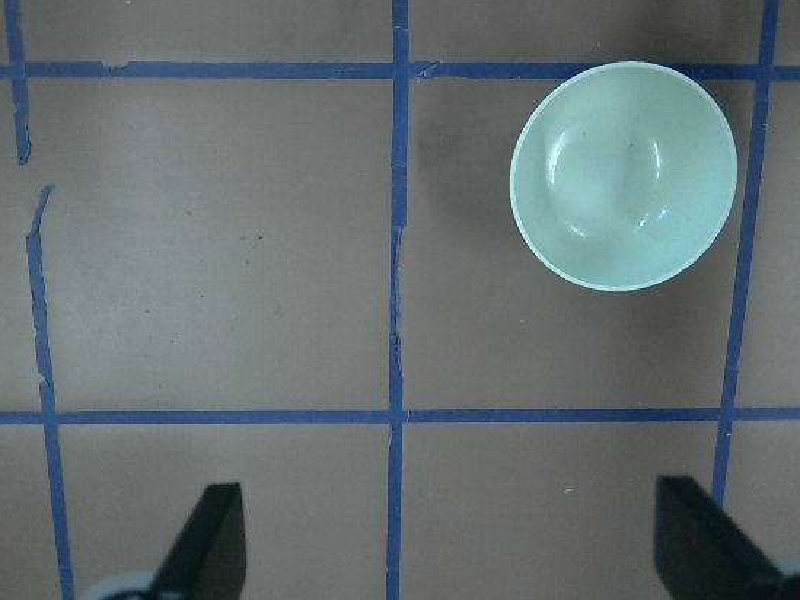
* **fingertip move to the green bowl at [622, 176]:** right 14 cm; up 7 cm; forward 30 cm
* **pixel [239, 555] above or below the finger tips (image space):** below
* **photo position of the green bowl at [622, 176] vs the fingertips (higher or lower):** higher
